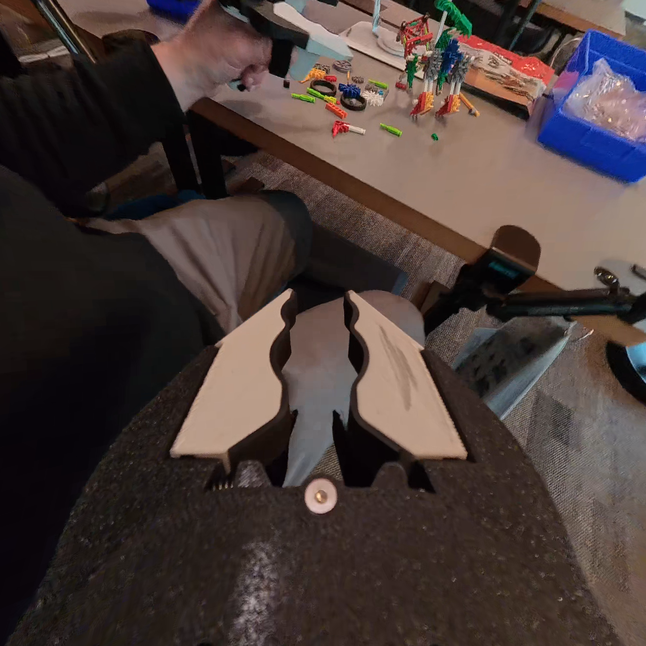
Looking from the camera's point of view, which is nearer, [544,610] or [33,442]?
[544,610]

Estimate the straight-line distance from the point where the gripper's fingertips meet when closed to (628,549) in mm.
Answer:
1436

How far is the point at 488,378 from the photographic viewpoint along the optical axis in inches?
25.29

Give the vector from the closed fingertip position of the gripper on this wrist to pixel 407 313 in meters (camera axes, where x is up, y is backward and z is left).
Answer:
(0.000, -0.253, -0.126)

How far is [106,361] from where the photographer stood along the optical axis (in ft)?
0.613

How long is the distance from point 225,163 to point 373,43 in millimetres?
1035

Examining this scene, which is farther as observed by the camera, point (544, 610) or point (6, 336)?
point (6, 336)

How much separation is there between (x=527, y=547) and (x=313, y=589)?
1.51 inches

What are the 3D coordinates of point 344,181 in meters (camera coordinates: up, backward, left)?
(0.198, -0.378, -0.030)

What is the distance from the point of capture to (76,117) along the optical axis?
0.946 ft

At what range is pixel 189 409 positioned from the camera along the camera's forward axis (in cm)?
7.2

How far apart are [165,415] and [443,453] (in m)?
0.070

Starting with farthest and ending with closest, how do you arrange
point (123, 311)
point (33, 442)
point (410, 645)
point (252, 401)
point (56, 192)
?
point (56, 192) > point (123, 311) > point (33, 442) > point (252, 401) > point (410, 645)

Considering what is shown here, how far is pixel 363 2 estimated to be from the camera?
0.700m

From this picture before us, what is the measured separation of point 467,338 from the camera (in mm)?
1156

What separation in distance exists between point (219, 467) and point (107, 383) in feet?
0.574

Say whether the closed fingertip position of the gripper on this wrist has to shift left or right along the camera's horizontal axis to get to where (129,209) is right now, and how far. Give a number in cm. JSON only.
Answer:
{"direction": "left", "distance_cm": 47.9}

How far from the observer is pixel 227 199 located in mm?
454

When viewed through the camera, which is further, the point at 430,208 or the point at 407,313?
the point at 407,313

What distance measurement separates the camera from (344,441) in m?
0.342

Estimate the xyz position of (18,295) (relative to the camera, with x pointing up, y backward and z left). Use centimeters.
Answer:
(1.6, -15.6, 17.6)

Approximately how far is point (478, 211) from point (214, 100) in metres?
0.408

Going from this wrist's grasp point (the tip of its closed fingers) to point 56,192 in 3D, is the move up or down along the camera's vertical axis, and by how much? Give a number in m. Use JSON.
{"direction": "up", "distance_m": 0.135}

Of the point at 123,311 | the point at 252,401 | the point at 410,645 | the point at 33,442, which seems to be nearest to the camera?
the point at 410,645

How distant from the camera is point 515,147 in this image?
18.83 inches

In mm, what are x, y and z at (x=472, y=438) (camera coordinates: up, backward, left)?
(-28, -66, -37)

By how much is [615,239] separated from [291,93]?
0.543 meters
